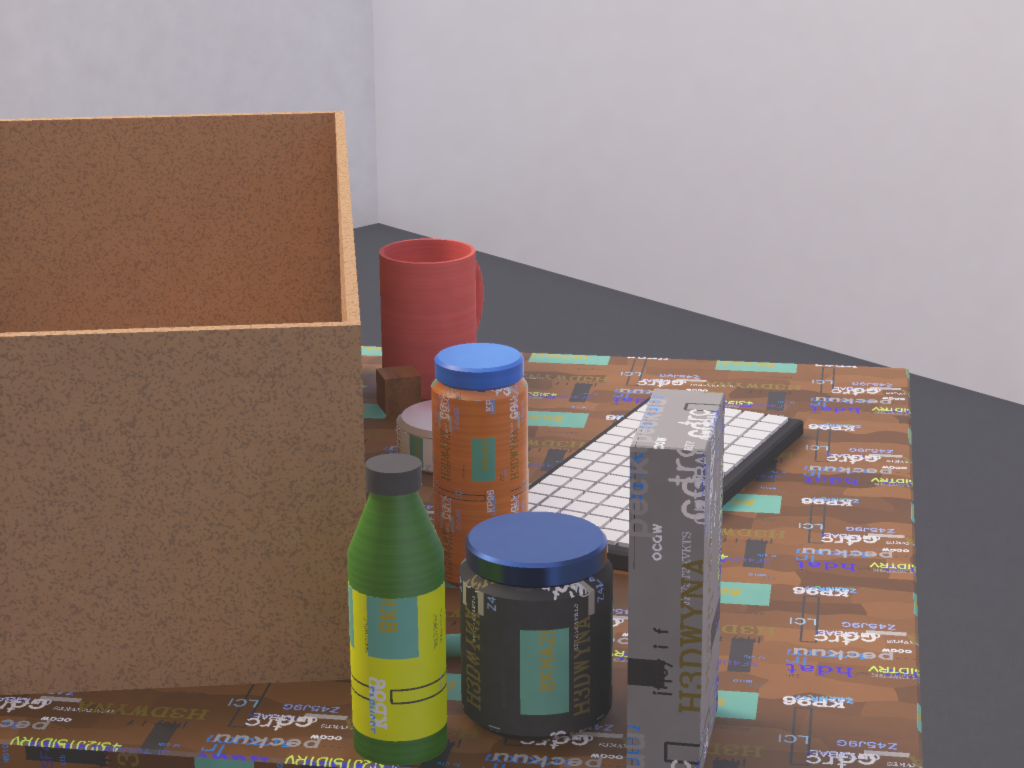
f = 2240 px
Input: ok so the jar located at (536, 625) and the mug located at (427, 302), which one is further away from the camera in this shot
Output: the mug
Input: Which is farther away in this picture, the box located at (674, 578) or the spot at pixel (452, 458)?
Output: the spot at pixel (452, 458)
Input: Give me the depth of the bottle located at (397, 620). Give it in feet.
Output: 3.9 feet
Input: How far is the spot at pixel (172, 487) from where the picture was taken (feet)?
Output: 4.2 feet
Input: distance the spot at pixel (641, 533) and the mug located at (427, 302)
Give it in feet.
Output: 2.2 feet
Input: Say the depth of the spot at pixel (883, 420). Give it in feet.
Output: 5.8 feet
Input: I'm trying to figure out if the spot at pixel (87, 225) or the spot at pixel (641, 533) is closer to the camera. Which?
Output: the spot at pixel (641, 533)
